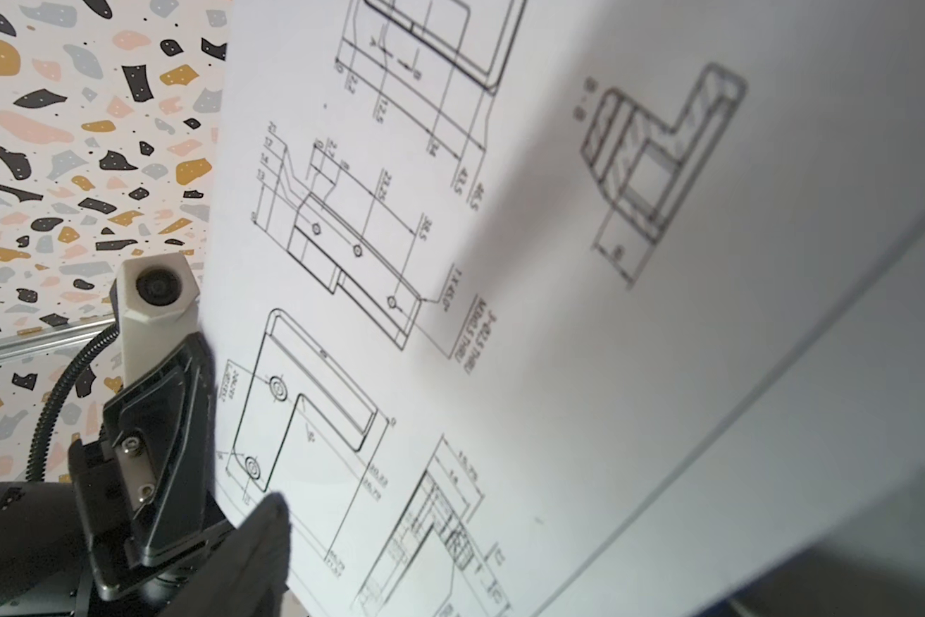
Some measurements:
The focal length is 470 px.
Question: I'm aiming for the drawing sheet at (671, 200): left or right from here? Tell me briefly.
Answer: Hmm, right.

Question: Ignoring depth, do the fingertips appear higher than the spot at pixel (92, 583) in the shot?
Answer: Yes.

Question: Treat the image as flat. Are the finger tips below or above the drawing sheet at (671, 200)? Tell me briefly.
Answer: In the image, the finger tips are below the drawing sheet at (671, 200).

